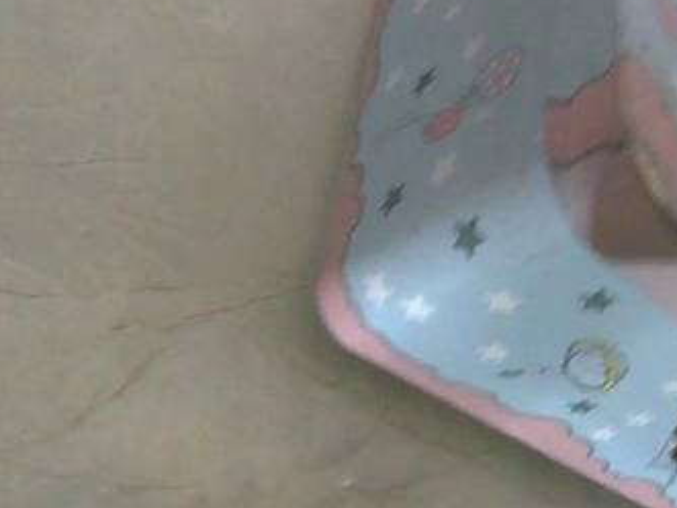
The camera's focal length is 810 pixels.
tan table position in the image: column 48, row 214
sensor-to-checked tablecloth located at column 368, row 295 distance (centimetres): Not in this picture.
